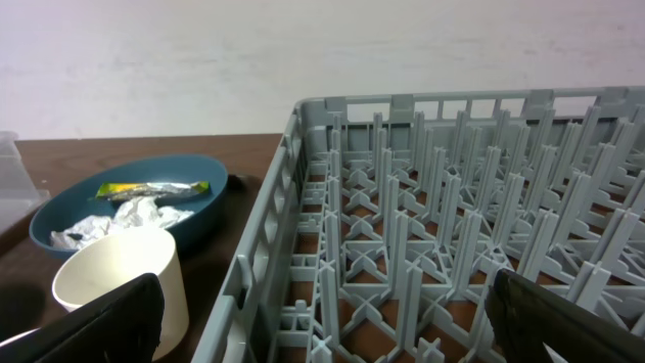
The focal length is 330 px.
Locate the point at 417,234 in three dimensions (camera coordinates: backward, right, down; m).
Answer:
(-0.349, 0.100, 0.056)

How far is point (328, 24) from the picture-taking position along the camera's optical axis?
1.718 feet

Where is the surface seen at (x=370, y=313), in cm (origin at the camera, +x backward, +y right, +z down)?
(-26.6, 3.8, 10.6)

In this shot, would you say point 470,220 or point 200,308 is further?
point 200,308

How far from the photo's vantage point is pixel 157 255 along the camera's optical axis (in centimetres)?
25.8

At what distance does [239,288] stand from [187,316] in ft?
0.34

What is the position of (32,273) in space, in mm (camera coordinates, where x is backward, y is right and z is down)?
(-344, -306, 97)

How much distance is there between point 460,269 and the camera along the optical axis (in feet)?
0.89

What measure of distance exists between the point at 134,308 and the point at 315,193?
334 millimetres

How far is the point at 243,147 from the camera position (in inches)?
22.65

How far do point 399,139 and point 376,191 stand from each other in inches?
4.15

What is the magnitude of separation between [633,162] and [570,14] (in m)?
0.24

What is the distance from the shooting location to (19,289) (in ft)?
1.07

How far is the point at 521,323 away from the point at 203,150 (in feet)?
1.86

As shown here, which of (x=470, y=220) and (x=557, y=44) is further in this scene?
(x=557, y=44)

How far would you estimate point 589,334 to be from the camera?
0.06 m

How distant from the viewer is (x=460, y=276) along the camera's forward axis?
0.28 metres

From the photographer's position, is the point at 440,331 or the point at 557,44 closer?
the point at 440,331

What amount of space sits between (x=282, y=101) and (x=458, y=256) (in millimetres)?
421

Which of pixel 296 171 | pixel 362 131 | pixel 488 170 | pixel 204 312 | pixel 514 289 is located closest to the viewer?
pixel 514 289

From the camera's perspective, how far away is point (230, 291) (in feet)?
0.64

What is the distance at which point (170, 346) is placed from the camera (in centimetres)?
25.4

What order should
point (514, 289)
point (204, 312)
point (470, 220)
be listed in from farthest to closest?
1. point (204, 312)
2. point (470, 220)
3. point (514, 289)
